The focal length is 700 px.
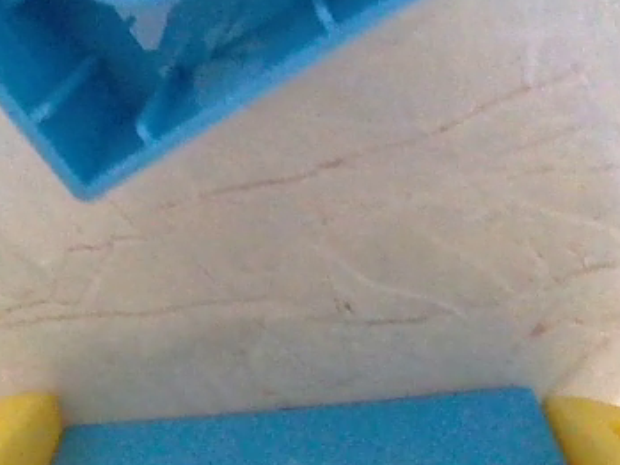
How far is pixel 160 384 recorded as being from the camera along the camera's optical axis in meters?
0.094

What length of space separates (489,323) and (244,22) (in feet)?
0.161

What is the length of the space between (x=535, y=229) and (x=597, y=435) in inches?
0.94

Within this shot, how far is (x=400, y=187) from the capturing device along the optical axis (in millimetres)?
81

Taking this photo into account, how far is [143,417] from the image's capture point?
96mm

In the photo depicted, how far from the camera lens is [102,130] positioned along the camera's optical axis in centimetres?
6.3

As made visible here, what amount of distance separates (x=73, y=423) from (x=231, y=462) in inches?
0.96

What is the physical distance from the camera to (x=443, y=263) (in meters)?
0.086

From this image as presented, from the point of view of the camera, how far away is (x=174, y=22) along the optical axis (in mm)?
70

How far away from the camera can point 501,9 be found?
71 millimetres

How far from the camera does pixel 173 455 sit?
9.0cm

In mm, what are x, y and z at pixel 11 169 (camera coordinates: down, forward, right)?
(-7, 78, -34)

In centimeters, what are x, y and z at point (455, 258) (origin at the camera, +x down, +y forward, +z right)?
(0.3, 8.6, 1.8)

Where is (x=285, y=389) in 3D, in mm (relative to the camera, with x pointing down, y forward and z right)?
(21, 95, -3)

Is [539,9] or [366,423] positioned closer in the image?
[539,9]

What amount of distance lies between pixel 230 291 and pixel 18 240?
26mm

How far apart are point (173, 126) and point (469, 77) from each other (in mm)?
37

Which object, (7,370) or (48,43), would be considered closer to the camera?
(48,43)

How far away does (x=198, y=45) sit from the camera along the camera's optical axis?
0.235ft

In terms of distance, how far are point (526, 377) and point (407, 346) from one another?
17 mm

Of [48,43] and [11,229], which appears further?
[11,229]
